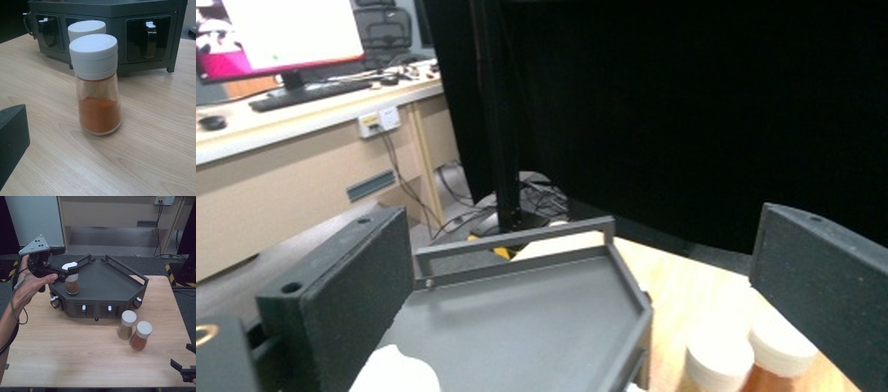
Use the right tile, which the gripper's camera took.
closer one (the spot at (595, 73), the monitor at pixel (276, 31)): spot at (595, 73)
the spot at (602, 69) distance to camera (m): 1.2
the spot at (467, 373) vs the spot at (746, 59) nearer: spot at (467, 373)
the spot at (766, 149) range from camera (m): 1.0
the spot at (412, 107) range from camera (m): 1.6
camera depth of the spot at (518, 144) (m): 1.7
